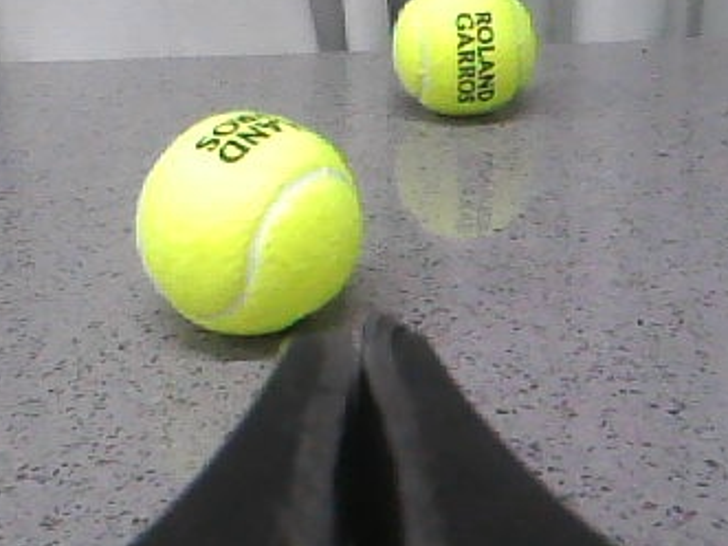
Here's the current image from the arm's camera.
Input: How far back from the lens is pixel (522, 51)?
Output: 496mm
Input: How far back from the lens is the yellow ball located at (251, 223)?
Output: 302mm
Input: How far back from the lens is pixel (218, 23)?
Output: 644mm
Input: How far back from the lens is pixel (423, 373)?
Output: 107mm
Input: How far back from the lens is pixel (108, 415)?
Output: 306mm
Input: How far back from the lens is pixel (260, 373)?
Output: 321mm
